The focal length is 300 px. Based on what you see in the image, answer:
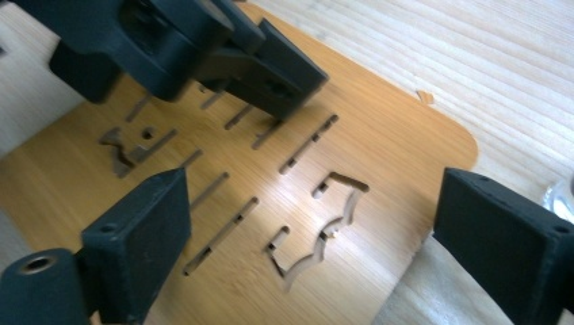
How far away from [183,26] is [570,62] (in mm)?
189

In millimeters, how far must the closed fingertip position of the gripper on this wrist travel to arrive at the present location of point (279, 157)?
15

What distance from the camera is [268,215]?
0.107 meters

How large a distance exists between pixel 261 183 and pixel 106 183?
0.183 feet

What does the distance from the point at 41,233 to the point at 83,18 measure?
0.074 metres

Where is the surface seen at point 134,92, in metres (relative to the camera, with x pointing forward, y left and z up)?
(0.132, 0.068, 0.031)

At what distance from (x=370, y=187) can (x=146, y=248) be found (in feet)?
0.256

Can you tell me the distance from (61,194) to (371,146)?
12.3 centimetres

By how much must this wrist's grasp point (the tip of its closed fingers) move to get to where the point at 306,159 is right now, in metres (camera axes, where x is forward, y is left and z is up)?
(0.004, 0.001, 0.008)

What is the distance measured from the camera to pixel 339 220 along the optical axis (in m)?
0.106

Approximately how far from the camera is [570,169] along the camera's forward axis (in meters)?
0.123

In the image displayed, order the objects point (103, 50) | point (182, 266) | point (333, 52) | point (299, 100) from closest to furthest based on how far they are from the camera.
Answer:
point (103, 50)
point (182, 266)
point (299, 100)
point (333, 52)

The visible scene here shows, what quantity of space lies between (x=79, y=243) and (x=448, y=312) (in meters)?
0.124

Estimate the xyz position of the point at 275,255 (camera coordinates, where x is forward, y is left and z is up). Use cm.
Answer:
(10.1, 0.4, -3.2)

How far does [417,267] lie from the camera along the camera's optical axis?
0.354 feet

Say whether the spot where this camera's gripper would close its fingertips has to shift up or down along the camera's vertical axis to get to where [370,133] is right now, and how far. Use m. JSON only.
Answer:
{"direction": "up", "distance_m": 0.018}

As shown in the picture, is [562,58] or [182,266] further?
[562,58]

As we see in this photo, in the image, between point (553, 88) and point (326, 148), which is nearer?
point (326, 148)

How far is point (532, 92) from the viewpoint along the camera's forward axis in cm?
14.1

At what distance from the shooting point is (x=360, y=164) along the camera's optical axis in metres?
0.115

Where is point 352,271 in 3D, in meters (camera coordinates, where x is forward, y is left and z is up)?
(0.098, -0.022, -0.036)

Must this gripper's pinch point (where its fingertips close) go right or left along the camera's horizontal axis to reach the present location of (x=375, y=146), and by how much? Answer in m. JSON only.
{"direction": "right", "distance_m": 0.027}

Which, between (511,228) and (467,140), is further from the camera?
(467,140)

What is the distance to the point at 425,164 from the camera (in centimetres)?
11.1

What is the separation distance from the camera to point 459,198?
0.079 m

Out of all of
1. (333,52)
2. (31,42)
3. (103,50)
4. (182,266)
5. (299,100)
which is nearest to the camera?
(103,50)

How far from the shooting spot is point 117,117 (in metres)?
0.127
